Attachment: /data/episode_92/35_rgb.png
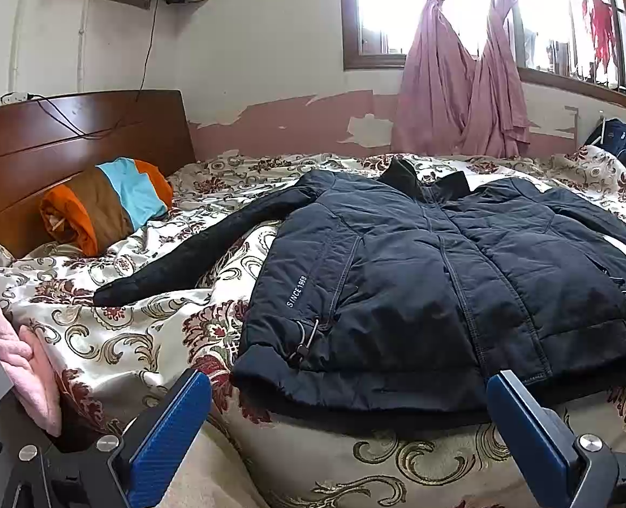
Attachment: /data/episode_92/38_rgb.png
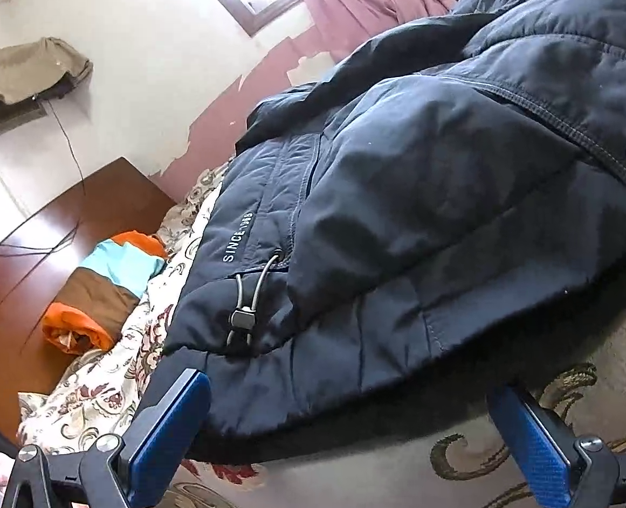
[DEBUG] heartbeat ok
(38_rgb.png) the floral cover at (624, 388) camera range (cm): 7.6
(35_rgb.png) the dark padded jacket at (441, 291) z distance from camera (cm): 26.3
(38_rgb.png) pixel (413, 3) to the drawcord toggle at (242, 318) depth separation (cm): 91.1
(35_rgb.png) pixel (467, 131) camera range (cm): 135.2
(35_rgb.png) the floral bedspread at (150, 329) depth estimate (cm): 37.4
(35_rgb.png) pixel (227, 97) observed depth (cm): 156.1
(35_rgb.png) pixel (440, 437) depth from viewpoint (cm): 21.1
